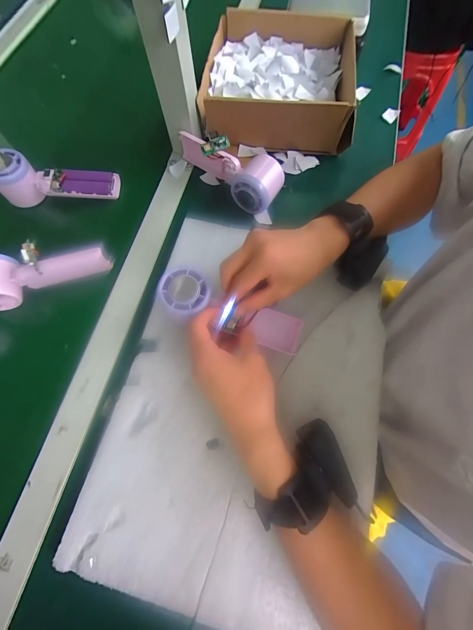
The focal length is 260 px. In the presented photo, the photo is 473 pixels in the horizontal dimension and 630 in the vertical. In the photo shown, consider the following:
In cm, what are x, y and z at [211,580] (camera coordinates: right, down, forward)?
(-2.2, 23.9, 23.6)

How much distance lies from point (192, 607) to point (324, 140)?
56.4 centimetres

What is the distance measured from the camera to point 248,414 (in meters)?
0.221

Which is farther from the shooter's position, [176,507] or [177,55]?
[177,55]

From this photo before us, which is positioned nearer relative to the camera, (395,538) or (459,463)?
(459,463)

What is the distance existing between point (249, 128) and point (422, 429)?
1.417ft

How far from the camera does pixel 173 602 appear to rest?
9.21 inches

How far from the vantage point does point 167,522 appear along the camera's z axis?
0.254m

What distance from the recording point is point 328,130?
374 millimetres

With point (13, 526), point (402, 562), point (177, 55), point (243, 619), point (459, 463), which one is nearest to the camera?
point (459, 463)

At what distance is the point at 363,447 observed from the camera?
0.277m

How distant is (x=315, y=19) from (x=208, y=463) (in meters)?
0.653

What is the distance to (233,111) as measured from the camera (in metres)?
0.360

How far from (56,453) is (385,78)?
761 millimetres

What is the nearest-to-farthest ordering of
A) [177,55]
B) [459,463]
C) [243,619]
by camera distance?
[459,463] → [243,619] → [177,55]

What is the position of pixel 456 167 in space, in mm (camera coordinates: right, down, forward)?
(247, -166, 295)

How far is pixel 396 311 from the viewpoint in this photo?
1.124ft

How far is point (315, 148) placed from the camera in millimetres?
401

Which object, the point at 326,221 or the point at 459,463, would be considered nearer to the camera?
the point at 459,463

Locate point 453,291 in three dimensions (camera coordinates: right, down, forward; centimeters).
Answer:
(20.8, -2.3, 25.2)

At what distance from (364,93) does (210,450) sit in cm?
60.8

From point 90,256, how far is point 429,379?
383 mm

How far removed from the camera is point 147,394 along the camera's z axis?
293 millimetres
